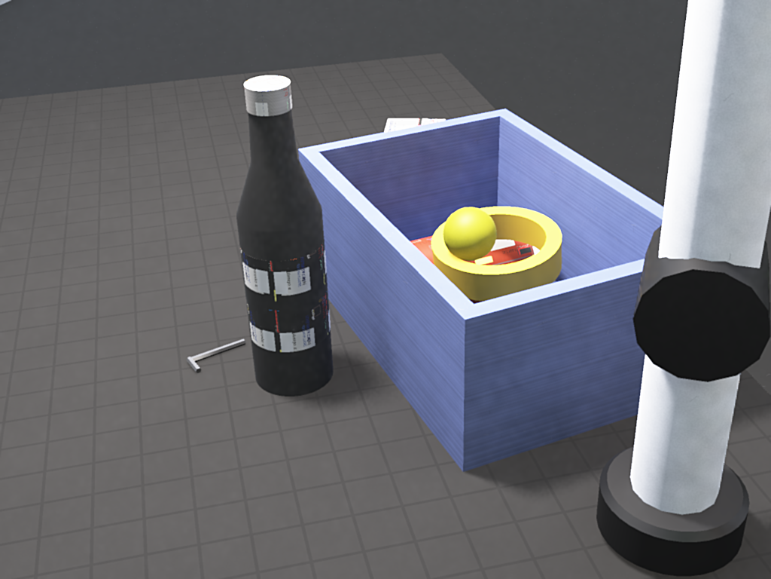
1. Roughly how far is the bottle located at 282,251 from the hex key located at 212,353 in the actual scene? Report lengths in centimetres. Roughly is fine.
approximately 15 cm
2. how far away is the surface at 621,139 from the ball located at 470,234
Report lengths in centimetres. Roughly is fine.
approximately 234 cm
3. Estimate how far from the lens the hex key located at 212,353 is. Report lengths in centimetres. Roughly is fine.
approximately 79 cm
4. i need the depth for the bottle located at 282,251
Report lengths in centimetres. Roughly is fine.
approximately 68 cm
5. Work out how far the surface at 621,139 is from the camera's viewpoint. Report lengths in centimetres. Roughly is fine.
approximately 294 cm
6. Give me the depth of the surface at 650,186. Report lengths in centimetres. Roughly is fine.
approximately 266 cm
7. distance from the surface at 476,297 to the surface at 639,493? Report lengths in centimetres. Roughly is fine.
approximately 20 cm
